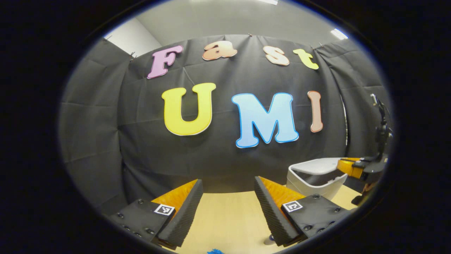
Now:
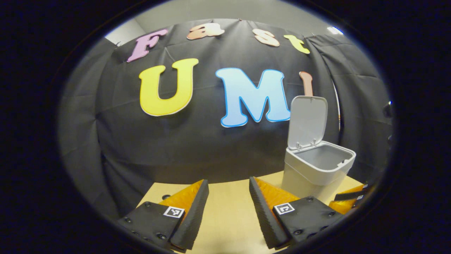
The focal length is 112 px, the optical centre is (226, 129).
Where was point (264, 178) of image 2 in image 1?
hidden
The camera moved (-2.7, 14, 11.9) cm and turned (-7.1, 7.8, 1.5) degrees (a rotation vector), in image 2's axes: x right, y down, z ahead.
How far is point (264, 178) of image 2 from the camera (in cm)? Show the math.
Match in image 1: hidden, so can't triangulate
Depth by eye ≈ 52.9 cm
